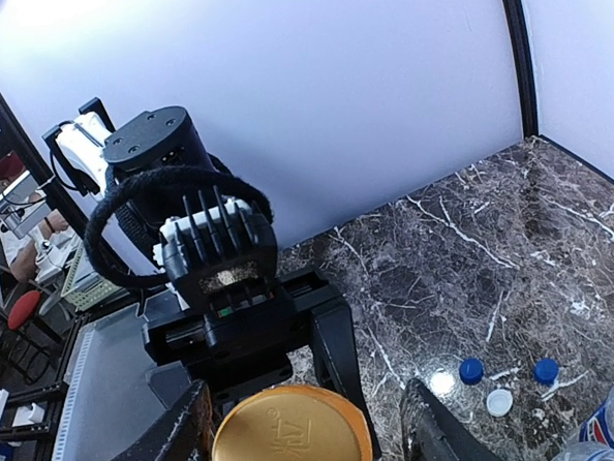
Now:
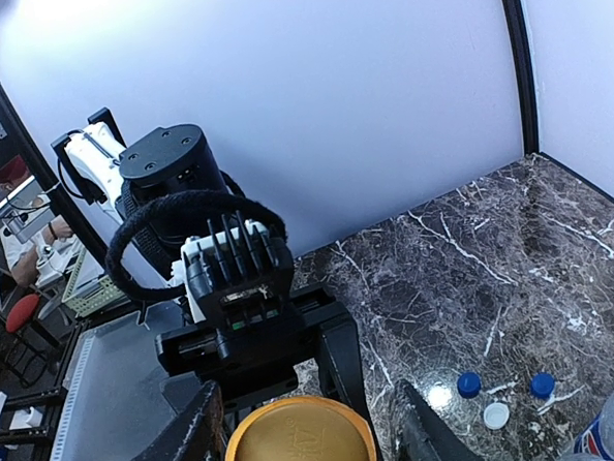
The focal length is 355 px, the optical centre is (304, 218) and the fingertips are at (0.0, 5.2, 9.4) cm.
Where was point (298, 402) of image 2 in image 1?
[284, 392]
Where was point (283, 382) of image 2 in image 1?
[277, 371]
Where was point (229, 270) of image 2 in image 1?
[205, 248]
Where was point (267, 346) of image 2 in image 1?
[255, 333]
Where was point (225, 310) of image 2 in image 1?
[208, 294]
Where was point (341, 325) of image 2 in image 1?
[334, 309]
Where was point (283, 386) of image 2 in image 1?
[277, 374]
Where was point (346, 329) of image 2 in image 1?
[340, 313]
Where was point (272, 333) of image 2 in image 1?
[261, 319]
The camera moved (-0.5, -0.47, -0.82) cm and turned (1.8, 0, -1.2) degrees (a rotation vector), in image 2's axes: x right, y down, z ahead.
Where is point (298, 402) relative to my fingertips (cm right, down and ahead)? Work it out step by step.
Same point in image 1: (284, 392)
Lens distortion: too large to triangulate
Estimated depth ~ 9.6 cm
Right of the camera ~ -0.2 cm
Down from the camera ~ 5.5 cm
From the fingertips = (right, down, depth) - fingertips = (-0.2, 5.5, 9.6) - (0.0, 5.2, 9.4) = (-0.2, 0.3, 0.2) cm
If I closed now, would that point be between the fingertips? yes
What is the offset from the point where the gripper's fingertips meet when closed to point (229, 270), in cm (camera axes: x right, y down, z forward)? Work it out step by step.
Same point in image 1: (205, 248)
Lens distortion: small
With the camera's turn undone = (205, 248) rotated by (-1.8, 0, 1.2) degrees = (204, 257)
Disparity in x = 204 - 229 = -25 px
Pixels from centre = 204 - 304 = -100 px
Depth = (focal length * move right - pixels from centre * move ahead) / disparity = (355 * (-0.5) - (-100) * (-0.82)) / (-25) = (-177.5 - 82) / (-25) = -259.5 / (-25) = 10.4 cm
Right of the camera = (x - centre x) * depth / focal length = (229 - 304) * 10.4 / 355 = -2.2 cm
Down from the camera = (y - centre y) * depth / focal length = (270 - 218) * 10.4 / 355 = 1.5 cm
From the fingertips = (right, down, depth) - fingertips = (-2.2, 1.5, 10.4) - (0.0, 5.2, 9.4) = (-2.2, -3.7, 1.0) cm
If I closed now, would that point be between the fingertips? no
